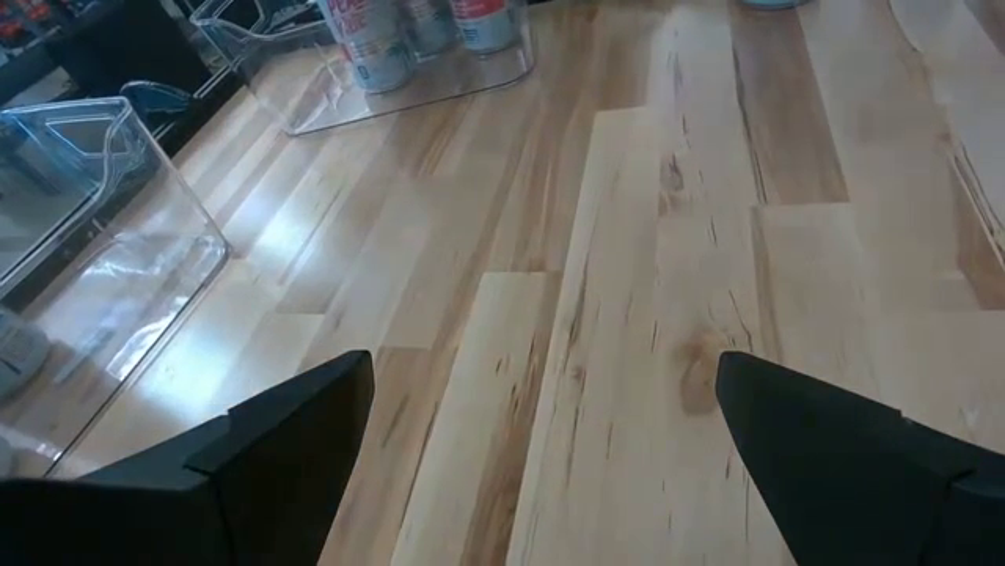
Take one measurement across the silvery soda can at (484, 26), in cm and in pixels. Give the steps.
True span ~ 4.5 cm
Edge pixels: (457, 26), (515, 26)
Span in pixels = 515 - 457 = 58 px
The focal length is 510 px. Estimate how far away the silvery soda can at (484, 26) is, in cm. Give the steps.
Depth = focal length * true span / span in pixels = 510 * 4.5 / 58 = 39.6 cm
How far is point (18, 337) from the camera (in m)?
0.31
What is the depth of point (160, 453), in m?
0.06
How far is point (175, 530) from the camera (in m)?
0.05
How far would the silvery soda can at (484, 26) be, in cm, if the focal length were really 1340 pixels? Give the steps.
Depth = focal length * true span / span in pixels = 1340 * 4.5 / 58 = 104.0 cm
